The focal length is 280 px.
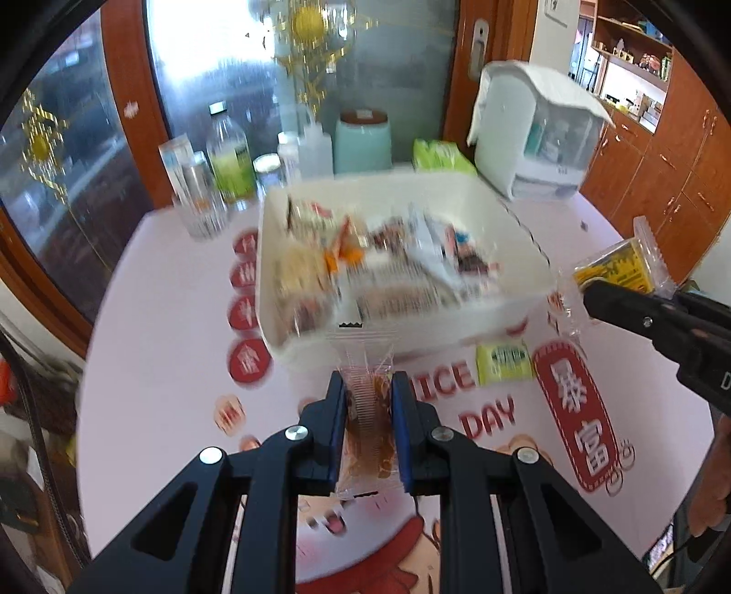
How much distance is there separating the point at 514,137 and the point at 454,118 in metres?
0.18

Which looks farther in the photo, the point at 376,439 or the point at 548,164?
the point at 548,164

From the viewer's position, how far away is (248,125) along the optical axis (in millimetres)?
428

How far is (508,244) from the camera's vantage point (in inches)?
13.00

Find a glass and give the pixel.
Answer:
(201, 210)

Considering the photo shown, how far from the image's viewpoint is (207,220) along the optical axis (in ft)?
1.35

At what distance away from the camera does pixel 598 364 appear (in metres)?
0.29

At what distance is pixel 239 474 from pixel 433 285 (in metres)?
0.28

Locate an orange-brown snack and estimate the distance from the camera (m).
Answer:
(368, 411), 0.110 m

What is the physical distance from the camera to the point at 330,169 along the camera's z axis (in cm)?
46.8

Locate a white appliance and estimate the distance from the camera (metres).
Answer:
(539, 136), 0.384 metres

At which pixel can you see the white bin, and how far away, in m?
(457,319), 0.250 m

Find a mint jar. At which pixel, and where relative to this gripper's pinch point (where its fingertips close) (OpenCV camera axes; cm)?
[362,141], offset (-0.1, -32.2, 28.9)

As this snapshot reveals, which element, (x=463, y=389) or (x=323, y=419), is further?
(x=463, y=389)

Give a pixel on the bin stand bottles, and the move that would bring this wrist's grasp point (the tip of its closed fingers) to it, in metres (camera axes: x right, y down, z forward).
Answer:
[231, 160], offset (-0.219, -0.282, 0.250)

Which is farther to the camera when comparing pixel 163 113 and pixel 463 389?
pixel 163 113

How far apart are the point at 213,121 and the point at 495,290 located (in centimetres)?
49.0

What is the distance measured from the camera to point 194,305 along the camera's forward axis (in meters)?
0.34

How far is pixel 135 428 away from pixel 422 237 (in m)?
0.41

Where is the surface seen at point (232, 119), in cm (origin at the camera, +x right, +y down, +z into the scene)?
(-25.1, -36.6, 40.5)

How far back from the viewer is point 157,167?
400 millimetres

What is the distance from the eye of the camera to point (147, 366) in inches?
11.07

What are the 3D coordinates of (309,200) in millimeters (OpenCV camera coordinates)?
(-77, -154, 371)
